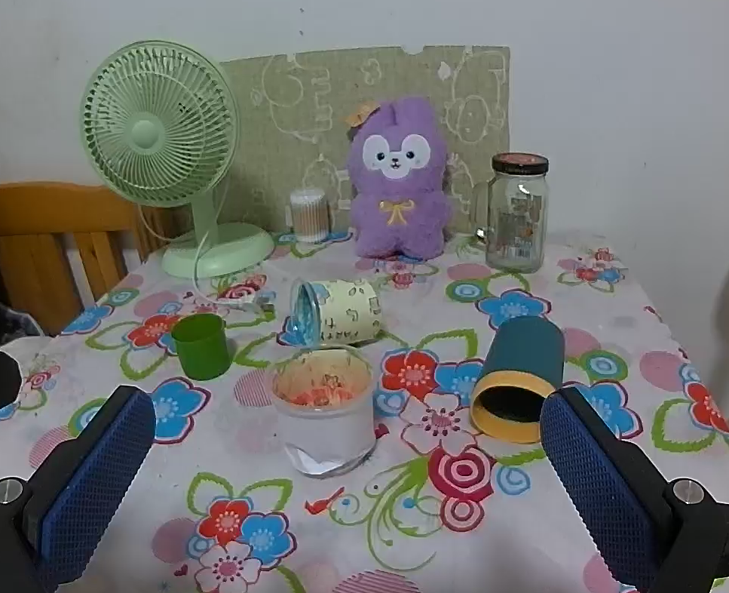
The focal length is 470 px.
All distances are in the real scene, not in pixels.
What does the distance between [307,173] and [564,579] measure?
2.119ft

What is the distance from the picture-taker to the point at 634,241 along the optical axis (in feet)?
2.22

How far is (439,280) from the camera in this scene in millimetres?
578

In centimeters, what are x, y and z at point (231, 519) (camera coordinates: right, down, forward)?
(-8.8, 15.4, 28.2)

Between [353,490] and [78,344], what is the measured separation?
15.03 inches

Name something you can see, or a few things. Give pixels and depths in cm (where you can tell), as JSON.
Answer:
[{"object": "clear plastic cup", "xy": [326, 412]}, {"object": "green cup", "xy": [200, 346], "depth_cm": 40.3}]

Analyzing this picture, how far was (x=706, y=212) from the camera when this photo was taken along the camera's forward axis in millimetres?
631

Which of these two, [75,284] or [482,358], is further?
[75,284]

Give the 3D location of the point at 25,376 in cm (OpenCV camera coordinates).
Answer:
(-37.4, 9.8, 41.0)

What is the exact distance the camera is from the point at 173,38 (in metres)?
0.62

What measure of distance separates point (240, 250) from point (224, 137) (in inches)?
7.21

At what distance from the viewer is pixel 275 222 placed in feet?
2.49

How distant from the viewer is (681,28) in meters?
0.51

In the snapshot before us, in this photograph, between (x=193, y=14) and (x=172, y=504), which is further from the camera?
(x=193, y=14)

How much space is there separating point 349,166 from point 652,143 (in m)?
0.48

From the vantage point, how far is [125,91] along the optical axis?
1.541 feet

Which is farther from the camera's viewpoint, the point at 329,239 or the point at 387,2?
the point at 329,239

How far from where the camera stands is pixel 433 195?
0.61 metres
